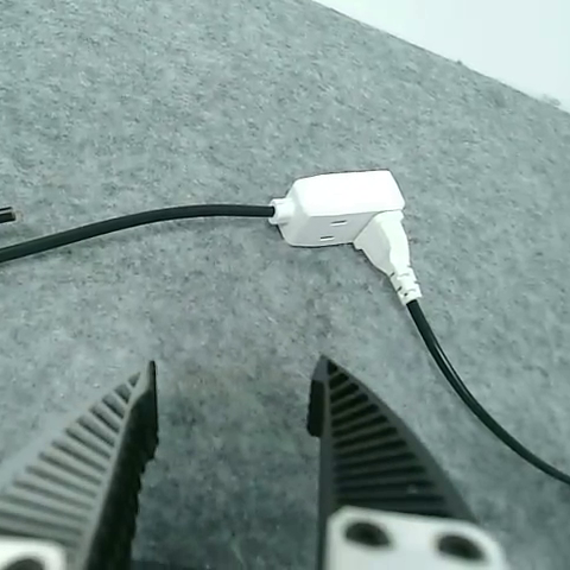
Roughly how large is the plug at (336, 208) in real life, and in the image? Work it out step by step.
Actual span ≈ 5.0 cm
Opposite edges: (275, 215), (402, 201)
Apparent span = √((402 − 275)² + (215 − 201)²) = 128 px
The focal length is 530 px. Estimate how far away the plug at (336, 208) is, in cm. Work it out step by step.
Depth = focal length × actual span ÷ apparent span = 530 × 5.0 ÷ 128 = 20.7 cm
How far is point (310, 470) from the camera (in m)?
0.165
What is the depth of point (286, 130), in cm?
23.1
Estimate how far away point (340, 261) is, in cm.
20.5
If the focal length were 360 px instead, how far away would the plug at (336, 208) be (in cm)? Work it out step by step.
Depth = focal length × actual span ÷ apparent span = 360 × 5.0 ÷ 128 = 14.1 cm
